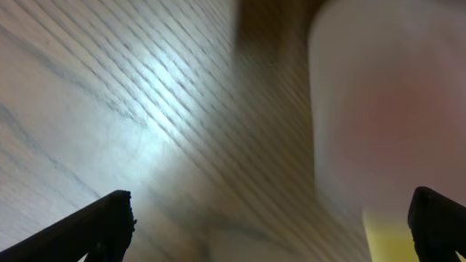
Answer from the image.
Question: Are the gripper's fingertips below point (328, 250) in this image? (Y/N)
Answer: N.

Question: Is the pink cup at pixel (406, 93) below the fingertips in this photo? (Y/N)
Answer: N.

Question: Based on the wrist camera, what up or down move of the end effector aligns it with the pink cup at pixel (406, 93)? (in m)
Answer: up: 0.002

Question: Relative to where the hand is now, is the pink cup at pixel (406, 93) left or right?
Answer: right

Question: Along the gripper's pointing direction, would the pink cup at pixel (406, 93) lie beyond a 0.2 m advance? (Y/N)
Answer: N.

